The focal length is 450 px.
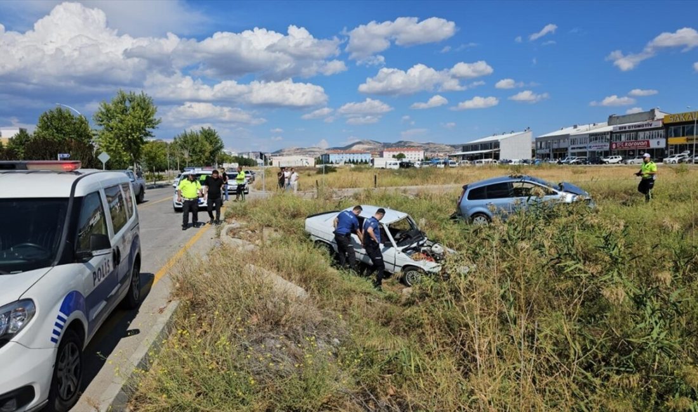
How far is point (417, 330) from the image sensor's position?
493cm

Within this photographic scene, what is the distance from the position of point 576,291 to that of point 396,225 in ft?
21.6

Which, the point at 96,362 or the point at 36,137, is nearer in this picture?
the point at 96,362

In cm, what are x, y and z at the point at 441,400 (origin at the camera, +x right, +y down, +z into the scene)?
(69, 145, 338)

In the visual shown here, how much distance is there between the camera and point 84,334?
4.20 m

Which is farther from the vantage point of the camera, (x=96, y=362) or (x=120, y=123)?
(x=120, y=123)

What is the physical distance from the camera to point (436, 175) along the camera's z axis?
1373 inches

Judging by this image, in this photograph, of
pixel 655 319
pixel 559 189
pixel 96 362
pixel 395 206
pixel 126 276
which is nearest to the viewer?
pixel 655 319

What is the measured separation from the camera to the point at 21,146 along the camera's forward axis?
59.4m

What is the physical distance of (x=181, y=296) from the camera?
19.1 feet

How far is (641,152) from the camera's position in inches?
3120

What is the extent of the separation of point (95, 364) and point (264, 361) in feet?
7.04

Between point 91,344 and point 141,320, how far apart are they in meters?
0.87

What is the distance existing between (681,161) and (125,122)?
62435 millimetres

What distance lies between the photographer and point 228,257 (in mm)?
6344

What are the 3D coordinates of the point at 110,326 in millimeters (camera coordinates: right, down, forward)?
(-3066, 1547, 5824)

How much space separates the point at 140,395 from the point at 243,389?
945 millimetres

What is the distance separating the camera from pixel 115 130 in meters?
40.6

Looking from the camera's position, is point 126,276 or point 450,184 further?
point 450,184

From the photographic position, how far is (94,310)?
4566 mm

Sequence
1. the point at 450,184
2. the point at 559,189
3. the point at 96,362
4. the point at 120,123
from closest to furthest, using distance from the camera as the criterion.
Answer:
the point at 96,362, the point at 559,189, the point at 450,184, the point at 120,123

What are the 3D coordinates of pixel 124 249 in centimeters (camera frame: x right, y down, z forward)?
(-296, 57, 595)

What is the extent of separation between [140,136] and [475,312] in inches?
1708
